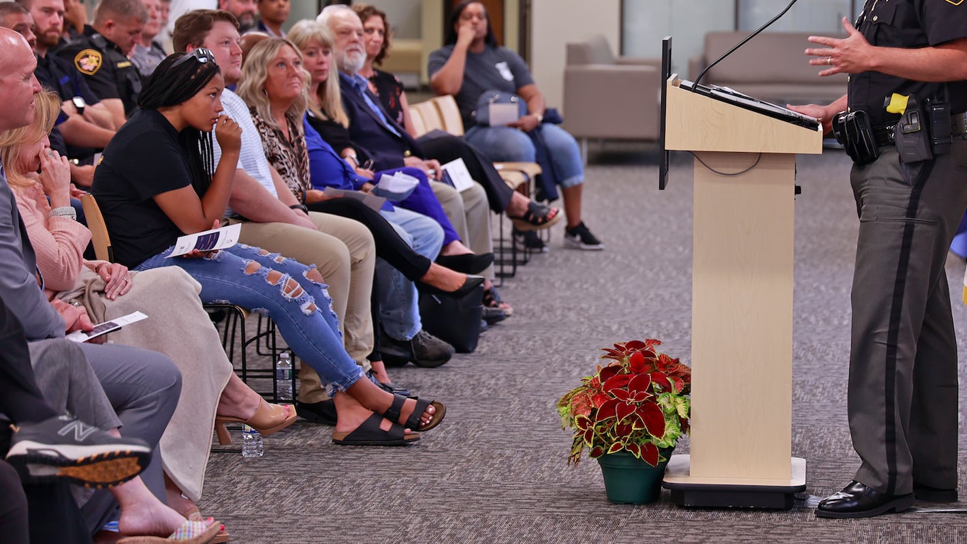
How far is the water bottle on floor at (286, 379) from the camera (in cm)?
793.0
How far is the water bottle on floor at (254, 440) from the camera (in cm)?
709.4
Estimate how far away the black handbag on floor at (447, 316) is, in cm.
946.9
